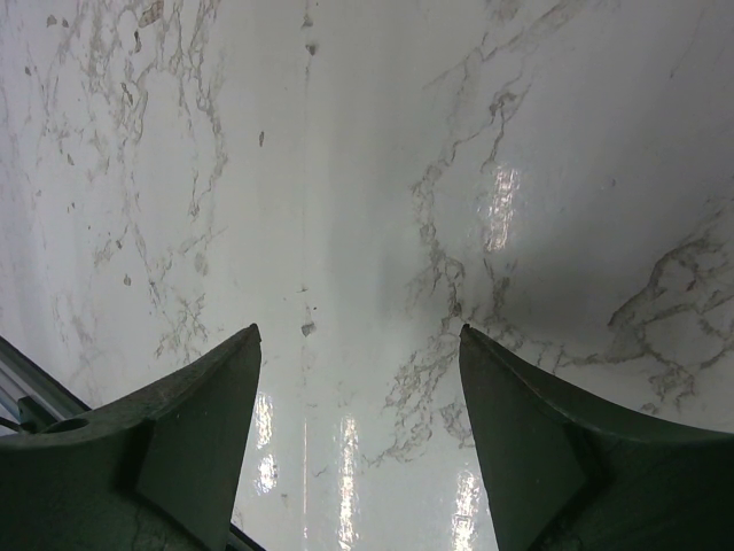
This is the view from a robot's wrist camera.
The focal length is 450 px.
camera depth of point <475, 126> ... 14.4 cm
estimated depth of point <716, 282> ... 11.4 cm
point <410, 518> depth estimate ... 19.3 cm
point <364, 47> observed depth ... 16.2 cm
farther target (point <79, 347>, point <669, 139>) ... Point <79, 347>
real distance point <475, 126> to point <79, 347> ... 38.8 cm
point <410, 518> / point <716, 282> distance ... 14.8 cm
